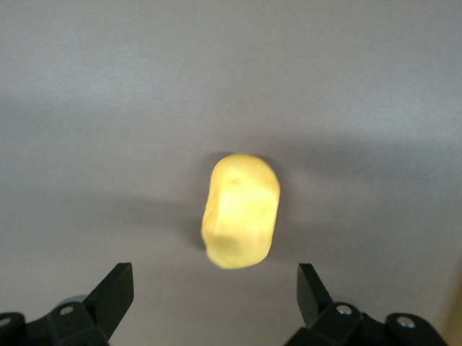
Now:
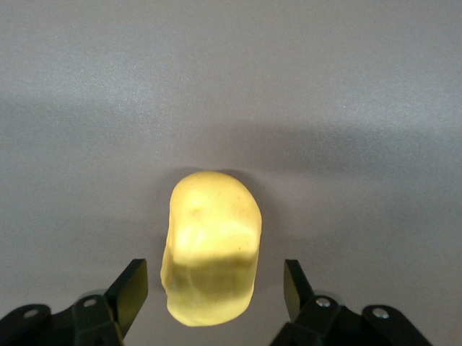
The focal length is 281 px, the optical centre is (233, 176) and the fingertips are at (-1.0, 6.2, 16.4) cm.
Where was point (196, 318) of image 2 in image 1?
[230, 260]
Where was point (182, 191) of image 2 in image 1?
[225, 167]
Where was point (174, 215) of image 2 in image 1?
[217, 184]
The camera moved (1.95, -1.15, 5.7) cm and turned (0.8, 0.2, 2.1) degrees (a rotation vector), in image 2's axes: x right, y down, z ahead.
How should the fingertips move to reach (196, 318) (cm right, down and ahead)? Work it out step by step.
In image 1: (230, 260)
Lens distortion: small
Corrected for the turn = (230, 260) rotated by (-0.8, -0.2, -2.1) degrees = (232, 264)
Shift in y = 264 - 318 = -54 px
Pixels from centre = 264 - 176 = 88 px
Depth = (focal length * move down - pixels from centre * move ahead) / shift = (281 * (-1.15) - 88 * 5.7) / (-54) = (-323.15 - 501.6) / (-54) = -824.75 / (-54) = 15.3 cm
Right of the camera = (x - centre x) * depth / focal length = (196 - 233) * 15.3 / 281 = -2.0 cm
Down from the camera = (y - centre y) * depth / focal length = (318 - 176) * 15.3 / 281 = 7.7 cm
Offset = (right, down, depth) - fingertips = (-2.0, 7.7, 15.3) - (-1.0, 6.2, 16.4) = (-1.0, 1.5, -1.1) cm
Would the fingertips close on that exact spot? maybe
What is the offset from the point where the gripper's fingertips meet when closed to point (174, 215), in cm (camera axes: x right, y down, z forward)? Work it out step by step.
In image 1: (217, 184)
Lens distortion: small
Corrected for the turn = (217, 184) rotated by (-0.8, -0.2, -2.1) degrees = (216, 189)
Shift in x = 216 - 174 = 42 px
Pixels from centre = 216 - 233 = -17 px
Depth = (focal length * move right - pixels from centre * move ahead) / shift = (281 * 1.95 - (-17) * 5.7) / 42 = (547.95 - (-96.9)) / 42 = 644.85 / 42 = 15.4 cm
Right of the camera = (x - centre x) * depth / focal length = (174 - 233) * 15.4 / 281 = -3.2 cm
Down from the camera = (y - centre y) * depth / focal length = (215 - 176) * 15.4 / 281 = 2.1 cm
Offset = (right, down, depth) - fingertips = (-3.2, 2.1, 15.4) - (-1.0, 6.2, 16.4) = (-2.2, -4.1, -1.0) cm
Would the fingertips close on that exact spot? no
